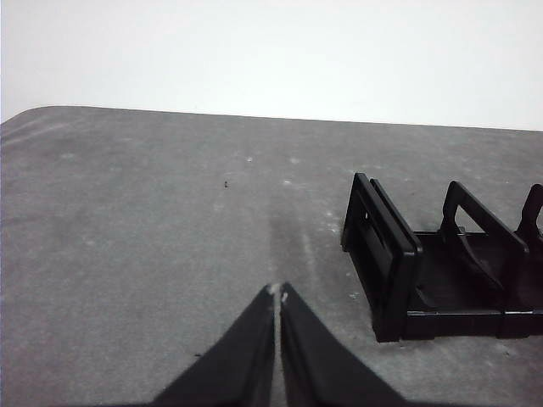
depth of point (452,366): 10.3 inches
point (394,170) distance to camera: 21.7 inches
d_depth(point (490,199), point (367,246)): 6.8 inches
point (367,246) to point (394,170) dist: 10.4 inches
